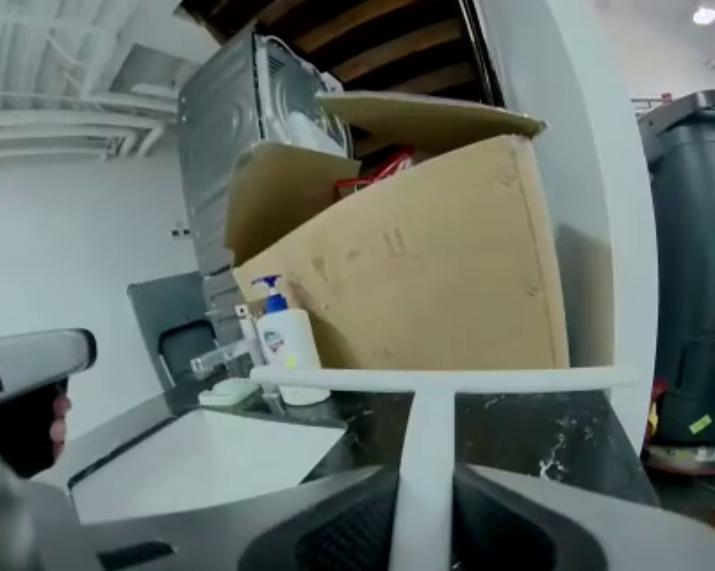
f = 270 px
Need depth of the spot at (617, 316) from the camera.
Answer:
Maybe 0.355 m.
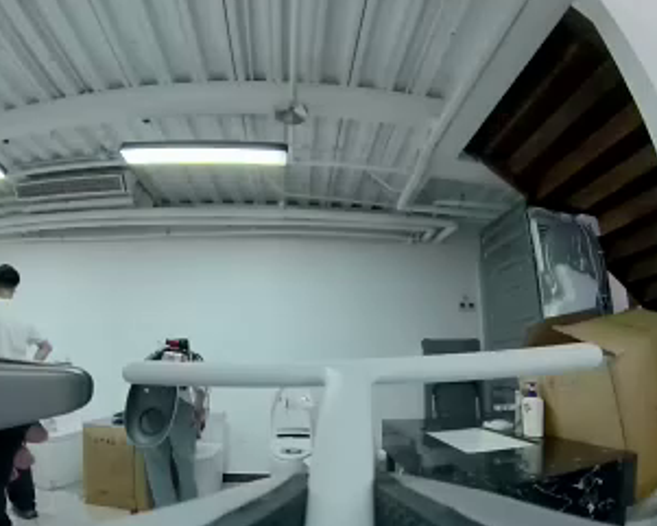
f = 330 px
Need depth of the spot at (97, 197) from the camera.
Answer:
Maybe 2.798 m.
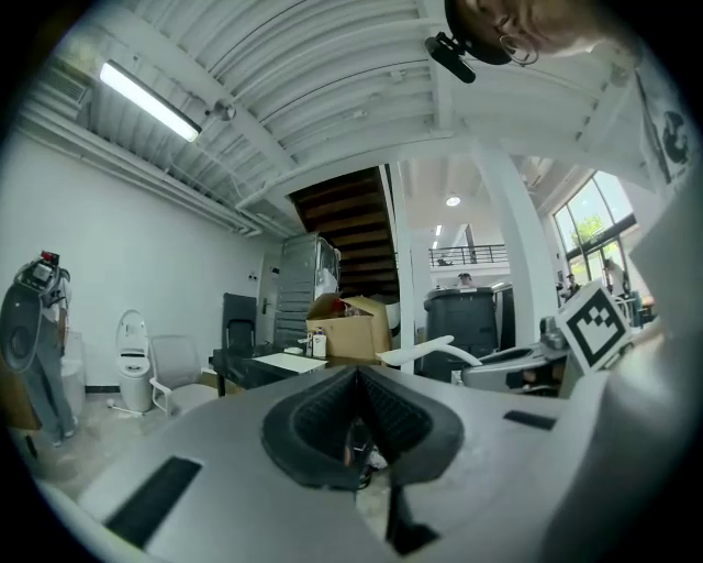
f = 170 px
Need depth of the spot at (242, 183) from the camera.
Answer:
Maybe 1.896 m.
